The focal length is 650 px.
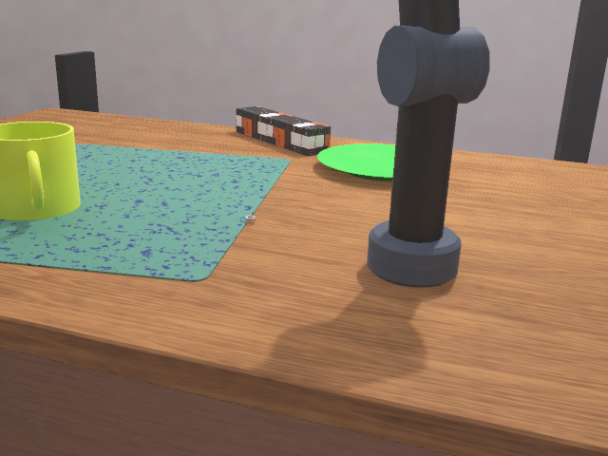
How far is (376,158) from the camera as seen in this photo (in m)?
0.934

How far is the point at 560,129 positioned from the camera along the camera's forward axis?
1819 mm

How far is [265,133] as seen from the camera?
1.018 m

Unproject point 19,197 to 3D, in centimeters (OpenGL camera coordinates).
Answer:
(-28.3, 3.1, -64.8)

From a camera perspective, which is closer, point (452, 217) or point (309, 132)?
point (452, 217)

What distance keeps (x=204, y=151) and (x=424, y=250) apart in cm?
50.5

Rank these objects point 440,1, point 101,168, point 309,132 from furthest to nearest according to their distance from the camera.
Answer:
1. point 309,132
2. point 101,168
3. point 440,1

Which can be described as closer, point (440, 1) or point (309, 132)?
point (440, 1)

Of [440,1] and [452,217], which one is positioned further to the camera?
[452,217]

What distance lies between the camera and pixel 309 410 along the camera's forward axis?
412 mm

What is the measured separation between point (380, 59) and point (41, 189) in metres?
0.340

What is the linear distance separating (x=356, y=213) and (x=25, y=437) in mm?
1463

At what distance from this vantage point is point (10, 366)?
6.883 ft

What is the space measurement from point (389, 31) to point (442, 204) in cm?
14.5

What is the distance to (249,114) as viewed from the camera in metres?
1.043

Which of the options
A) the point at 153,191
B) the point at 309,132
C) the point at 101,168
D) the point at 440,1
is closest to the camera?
the point at 440,1

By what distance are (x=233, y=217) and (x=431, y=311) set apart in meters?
0.263

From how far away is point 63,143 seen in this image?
65.8 centimetres

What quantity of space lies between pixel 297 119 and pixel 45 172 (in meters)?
0.443

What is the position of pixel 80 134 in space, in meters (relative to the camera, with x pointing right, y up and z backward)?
(-0.354, 0.148, -1.031)

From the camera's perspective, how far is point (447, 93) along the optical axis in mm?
502

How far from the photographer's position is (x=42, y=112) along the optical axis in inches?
46.68

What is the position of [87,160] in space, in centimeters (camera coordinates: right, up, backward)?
(-29.3, 9.2, -88.2)
